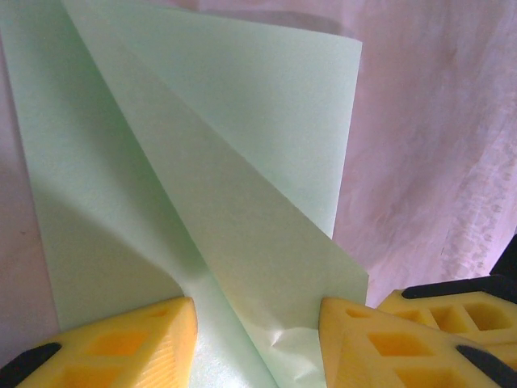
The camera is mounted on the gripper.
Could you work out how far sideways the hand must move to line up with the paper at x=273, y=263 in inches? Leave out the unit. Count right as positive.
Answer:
0.2
